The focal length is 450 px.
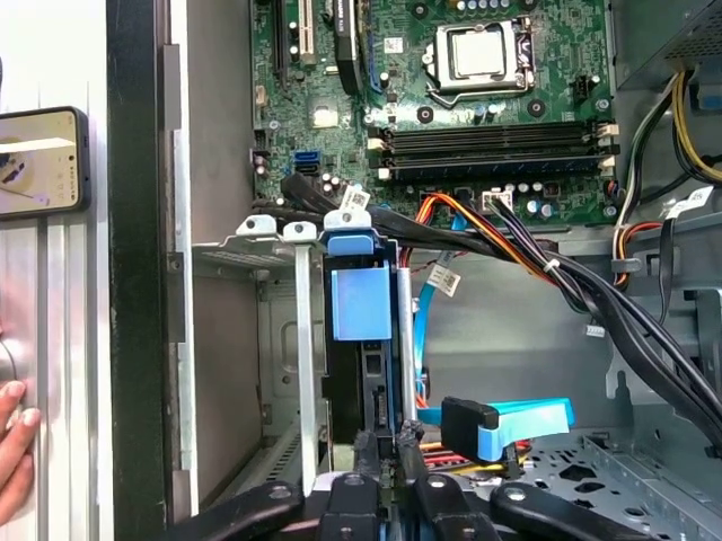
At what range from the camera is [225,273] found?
0.256 metres

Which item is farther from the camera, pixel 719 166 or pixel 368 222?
pixel 719 166

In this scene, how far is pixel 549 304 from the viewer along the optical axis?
311 mm

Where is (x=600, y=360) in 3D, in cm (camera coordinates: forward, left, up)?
(30.8, -16.7, -5.9)

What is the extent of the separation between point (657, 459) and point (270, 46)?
37.0cm

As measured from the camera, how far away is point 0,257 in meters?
0.341

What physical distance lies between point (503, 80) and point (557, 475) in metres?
0.252

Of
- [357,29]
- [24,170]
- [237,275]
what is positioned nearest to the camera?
[357,29]

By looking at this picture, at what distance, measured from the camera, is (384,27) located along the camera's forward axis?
311mm

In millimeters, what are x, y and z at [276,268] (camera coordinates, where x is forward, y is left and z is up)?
(314, 59, 5)

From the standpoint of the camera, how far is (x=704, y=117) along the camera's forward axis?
30.1cm

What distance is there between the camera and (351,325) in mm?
161

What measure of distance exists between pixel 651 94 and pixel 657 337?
19.2 centimetres

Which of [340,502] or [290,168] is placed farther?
[290,168]

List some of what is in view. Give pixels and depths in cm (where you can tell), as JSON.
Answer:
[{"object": "disk", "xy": [361, 372], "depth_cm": 16.8}, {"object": "phone", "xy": [44, 163], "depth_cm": 32.8}, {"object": "motherboard", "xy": [451, 102], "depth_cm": 30.2}, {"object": "grey metal cage", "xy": [254, 248]}]

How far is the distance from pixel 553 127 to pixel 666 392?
18.2 cm

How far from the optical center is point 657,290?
0.796ft

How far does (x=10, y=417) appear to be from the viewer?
1.074 feet
